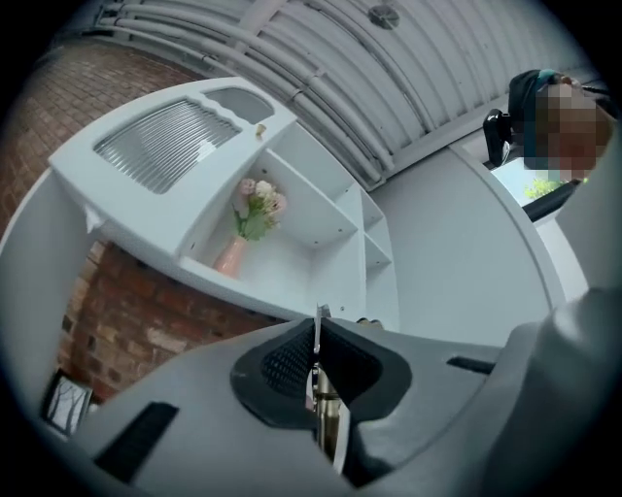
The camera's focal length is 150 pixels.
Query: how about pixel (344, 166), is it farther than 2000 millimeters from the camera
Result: No
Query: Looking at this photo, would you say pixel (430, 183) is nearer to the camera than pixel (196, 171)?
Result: No
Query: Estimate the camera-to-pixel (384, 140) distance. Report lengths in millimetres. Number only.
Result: 1252
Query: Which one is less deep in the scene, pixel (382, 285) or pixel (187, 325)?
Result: pixel (187, 325)
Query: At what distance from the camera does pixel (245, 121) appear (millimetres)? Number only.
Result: 271
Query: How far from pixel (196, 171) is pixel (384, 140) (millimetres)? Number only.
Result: 1751
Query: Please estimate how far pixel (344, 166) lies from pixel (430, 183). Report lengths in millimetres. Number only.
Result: 798
